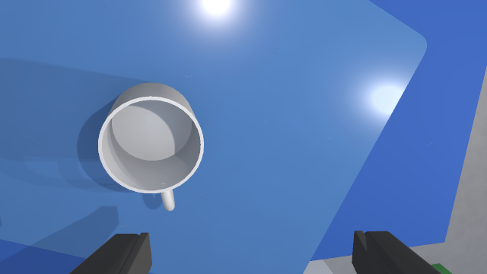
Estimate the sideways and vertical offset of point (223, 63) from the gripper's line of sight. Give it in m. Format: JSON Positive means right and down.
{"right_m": -0.029, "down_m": -0.030}
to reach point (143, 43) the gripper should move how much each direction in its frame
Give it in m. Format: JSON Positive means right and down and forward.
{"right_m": -0.109, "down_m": -0.052, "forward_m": 0.275}
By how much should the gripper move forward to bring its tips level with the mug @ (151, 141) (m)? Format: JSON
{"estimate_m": 0.273}
